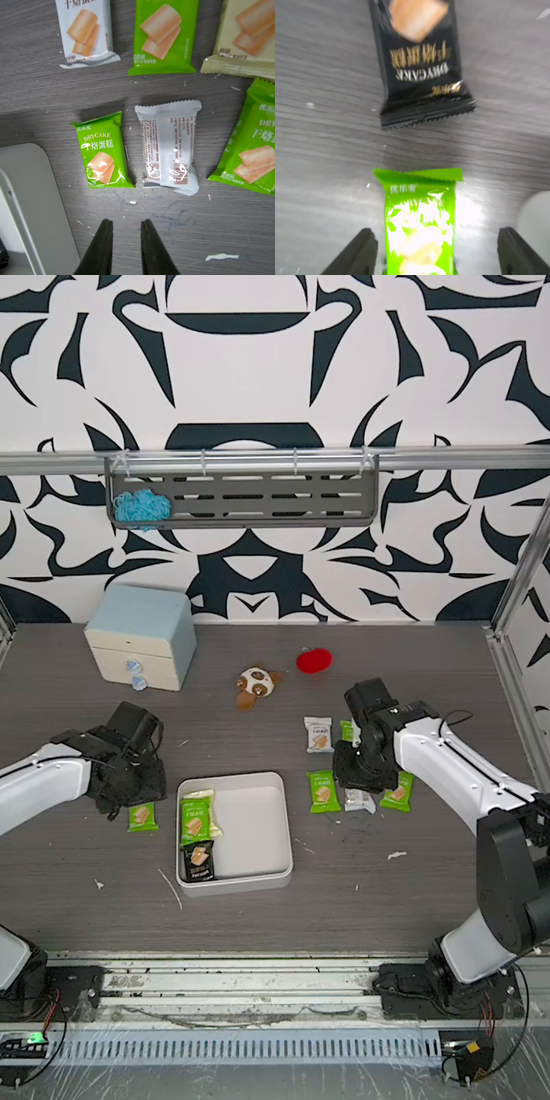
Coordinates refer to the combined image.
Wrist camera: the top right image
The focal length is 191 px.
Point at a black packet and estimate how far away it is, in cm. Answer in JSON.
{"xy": [418, 47], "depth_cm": 10.1}
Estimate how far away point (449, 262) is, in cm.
12.6
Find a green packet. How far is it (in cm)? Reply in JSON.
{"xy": [420, 227], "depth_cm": 11.9}
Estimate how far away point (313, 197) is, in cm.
12.3
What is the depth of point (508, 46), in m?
0.118
